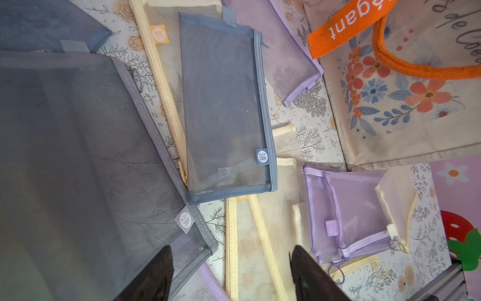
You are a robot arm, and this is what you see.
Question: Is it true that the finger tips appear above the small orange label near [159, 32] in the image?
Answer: No.

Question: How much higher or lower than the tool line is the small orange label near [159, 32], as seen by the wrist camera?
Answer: Up by 12.2 centimeters.

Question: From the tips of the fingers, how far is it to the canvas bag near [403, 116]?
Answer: 30.9 centimeters.

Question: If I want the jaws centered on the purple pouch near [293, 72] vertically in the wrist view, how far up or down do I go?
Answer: Up by 7.7 centimeters.

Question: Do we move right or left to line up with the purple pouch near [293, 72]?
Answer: Right.

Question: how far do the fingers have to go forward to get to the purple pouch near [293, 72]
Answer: 26.9 centimeters.

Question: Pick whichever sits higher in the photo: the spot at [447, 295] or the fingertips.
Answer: The fingertips.

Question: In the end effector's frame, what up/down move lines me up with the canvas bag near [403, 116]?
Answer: Up by 2.5 centimeters.

